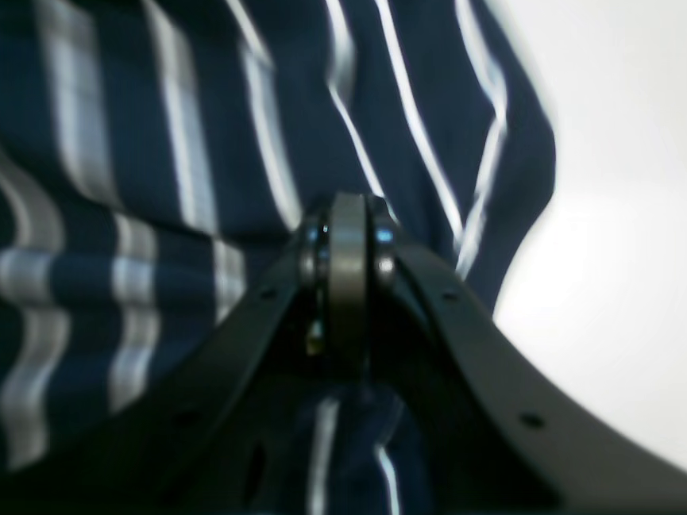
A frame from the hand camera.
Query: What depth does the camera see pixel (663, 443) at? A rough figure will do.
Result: about 17 centimetres
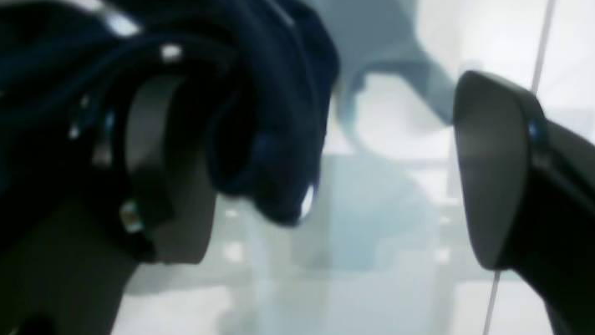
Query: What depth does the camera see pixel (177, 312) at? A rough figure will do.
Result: about 18 centimetres
